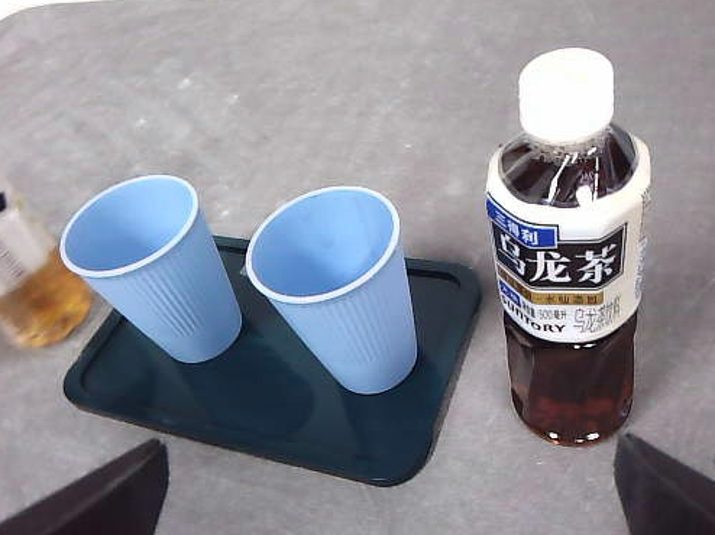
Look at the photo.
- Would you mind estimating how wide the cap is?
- 3.0 cm
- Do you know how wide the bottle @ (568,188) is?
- 5.6 cm
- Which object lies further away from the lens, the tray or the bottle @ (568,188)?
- The tray
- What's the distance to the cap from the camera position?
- 21.4 cm
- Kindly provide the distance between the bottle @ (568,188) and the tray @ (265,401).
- 25.3 cm
